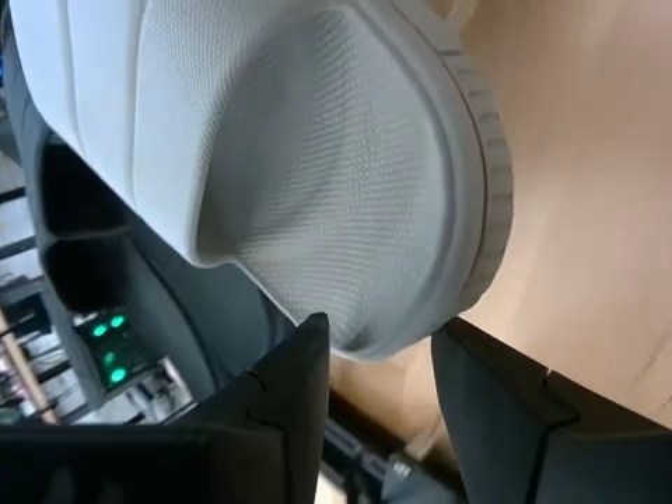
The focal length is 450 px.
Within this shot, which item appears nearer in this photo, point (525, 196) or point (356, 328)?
point (356, 328)

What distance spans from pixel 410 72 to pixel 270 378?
59 millimetres

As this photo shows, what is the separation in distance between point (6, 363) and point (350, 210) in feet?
11.24

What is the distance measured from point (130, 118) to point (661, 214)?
0.16m

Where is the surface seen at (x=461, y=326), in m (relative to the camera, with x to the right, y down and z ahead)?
(0.026, 0.016, 0.095)

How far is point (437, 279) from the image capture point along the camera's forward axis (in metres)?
0.09

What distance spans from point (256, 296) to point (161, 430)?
0.14m

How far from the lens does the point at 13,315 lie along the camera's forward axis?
265.5 centimetres

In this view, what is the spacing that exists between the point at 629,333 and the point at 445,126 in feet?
0.41

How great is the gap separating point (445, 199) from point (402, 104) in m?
0.02

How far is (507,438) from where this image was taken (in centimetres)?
6.9

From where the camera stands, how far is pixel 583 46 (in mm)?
136

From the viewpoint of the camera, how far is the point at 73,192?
21.4 centimetres

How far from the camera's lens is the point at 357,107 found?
0.10m

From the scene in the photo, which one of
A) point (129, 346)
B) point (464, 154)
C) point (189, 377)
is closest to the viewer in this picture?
point (464, 154)

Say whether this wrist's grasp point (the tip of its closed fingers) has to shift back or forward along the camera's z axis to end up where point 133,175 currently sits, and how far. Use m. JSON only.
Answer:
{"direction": "forward", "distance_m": 0.029}

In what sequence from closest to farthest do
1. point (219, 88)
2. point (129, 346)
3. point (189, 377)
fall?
point (219, 88)
point (189, 377)
point (129, 346)

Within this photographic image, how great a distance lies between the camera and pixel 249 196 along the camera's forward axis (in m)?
0.13

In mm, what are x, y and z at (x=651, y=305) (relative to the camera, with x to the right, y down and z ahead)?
(105, 18, 152)

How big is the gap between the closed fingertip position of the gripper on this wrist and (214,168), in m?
0.06

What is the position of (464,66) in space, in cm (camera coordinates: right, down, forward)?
(2.4, -3.5, 8.6)

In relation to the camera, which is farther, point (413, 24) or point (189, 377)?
point (189, 377)

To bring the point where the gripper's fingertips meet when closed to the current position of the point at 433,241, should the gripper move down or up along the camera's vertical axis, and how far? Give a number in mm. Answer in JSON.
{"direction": "up", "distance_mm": 23}

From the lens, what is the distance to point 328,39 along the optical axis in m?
0.09

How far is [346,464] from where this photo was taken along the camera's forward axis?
0.29 metres

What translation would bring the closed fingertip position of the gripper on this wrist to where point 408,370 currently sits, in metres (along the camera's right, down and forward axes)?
(0.031, 0.045, 0.140)
